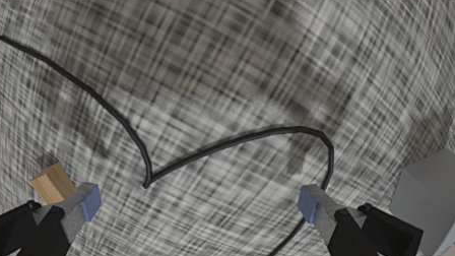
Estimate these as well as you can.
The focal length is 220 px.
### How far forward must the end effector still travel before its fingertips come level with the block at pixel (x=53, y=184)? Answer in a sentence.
The gripper's remaining advance to be level with the block at pixel (x=53, y=184) is 12 mm.

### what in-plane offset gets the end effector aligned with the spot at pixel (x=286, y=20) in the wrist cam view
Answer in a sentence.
The lateral and vertical move bringing the gripper in line with the spot at pixel (x=286, y=20) is 44 mm to the right and 92 mm up.

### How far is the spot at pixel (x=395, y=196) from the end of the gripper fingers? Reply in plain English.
Straight-line range from the fingertips to the spot at pixel (x=395, y=196): 167 mm.

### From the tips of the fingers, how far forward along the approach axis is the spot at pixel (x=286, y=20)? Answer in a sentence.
In the pointing direction, the distance still to close between the jaws and the spot at pixel (x=286, y=20) is 9 mm.

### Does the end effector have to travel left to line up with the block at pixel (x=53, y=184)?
Yes

